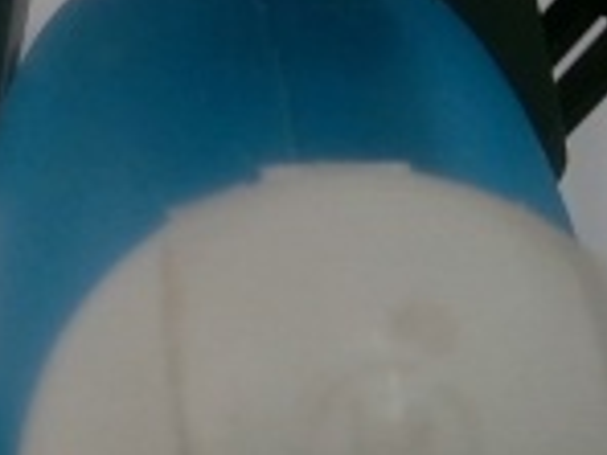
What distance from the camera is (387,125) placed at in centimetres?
7.5

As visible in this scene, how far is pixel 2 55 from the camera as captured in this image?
95 millimetres

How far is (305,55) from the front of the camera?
81 millimetres

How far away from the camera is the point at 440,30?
9.0 centimetres

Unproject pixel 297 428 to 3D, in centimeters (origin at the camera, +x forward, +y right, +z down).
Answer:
(5.3, 0.0, 1.2)

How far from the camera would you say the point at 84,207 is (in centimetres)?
7.4

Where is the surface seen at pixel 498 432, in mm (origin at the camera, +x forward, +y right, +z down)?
(55, 12, 12)

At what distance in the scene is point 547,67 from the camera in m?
0.10

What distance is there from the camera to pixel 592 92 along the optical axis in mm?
114

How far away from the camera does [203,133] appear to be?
6.2 cm

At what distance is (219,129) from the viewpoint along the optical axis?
6.2 cm
